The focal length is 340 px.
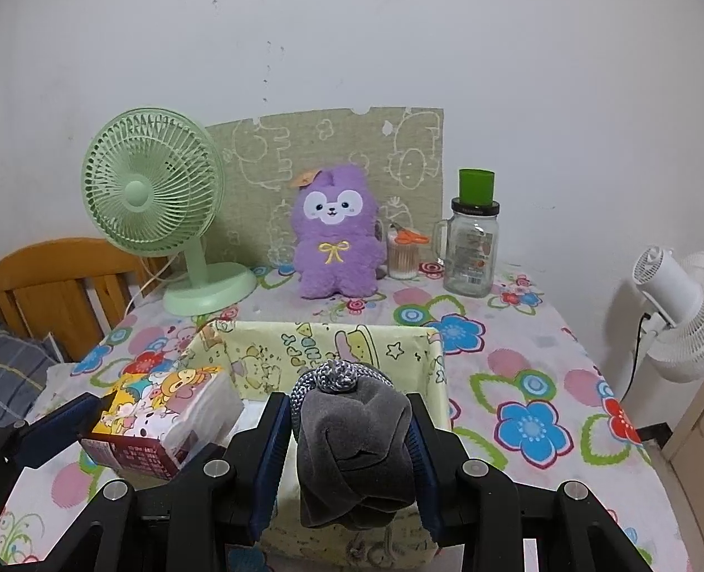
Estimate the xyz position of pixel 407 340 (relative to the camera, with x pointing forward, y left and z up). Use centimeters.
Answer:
(25.9, -4.2, -4.2)

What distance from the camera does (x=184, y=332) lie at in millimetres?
451

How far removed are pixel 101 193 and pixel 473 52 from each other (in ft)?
2.029

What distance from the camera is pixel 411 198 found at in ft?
1.934

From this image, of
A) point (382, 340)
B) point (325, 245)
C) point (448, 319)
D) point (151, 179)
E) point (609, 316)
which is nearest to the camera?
point (382, 340)

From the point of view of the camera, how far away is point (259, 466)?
2.96 inches

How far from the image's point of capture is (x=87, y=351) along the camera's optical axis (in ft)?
2.494

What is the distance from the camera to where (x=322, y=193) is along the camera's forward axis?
1.730ft

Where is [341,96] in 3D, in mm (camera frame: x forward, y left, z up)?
(519, 16, 322)

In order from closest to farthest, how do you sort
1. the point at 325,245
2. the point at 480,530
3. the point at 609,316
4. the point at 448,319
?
the point at 480,530 → the point at 448,319 → the point at 325,245 → the point at 609,316

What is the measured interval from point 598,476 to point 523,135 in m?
0.542

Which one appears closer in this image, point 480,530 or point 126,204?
point 480,530

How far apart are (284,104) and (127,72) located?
35.6 cm

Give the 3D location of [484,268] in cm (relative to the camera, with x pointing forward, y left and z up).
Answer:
(47.8, -19.4, 2.7)

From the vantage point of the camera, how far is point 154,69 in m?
0.485

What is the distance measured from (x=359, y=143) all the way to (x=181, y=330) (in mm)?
415

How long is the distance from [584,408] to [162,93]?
2.667 ft

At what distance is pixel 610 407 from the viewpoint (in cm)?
27.3

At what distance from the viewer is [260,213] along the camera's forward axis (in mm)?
616

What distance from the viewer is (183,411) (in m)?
0.107

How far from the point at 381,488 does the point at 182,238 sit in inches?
17.76

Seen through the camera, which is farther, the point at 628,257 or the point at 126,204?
the point at 628,257

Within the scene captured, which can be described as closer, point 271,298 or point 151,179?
point 151,179
